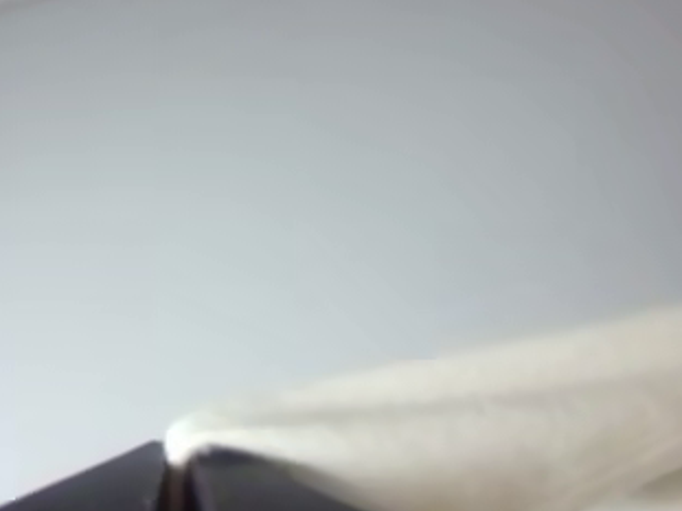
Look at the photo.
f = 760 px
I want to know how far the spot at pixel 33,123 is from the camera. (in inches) Roughly 32.5 inches from the viewpoint.
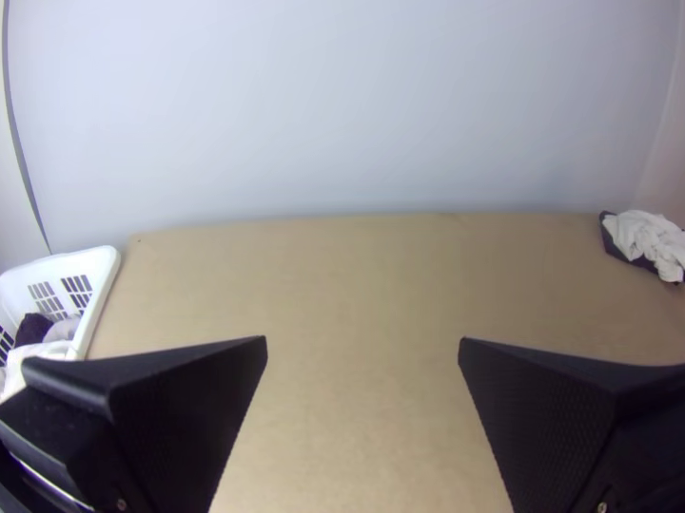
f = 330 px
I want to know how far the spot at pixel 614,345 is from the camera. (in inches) Roughly 14.0 inches from the viewpoint.
